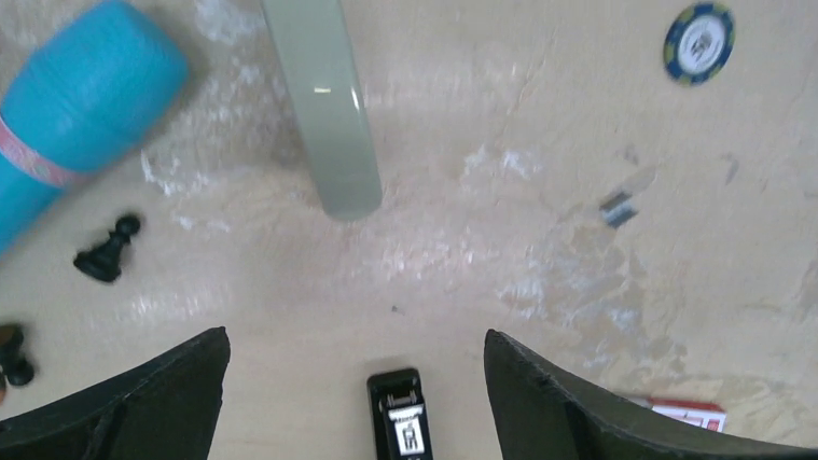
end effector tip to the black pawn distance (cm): 14.1
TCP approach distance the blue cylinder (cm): 6.6
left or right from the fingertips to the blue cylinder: left
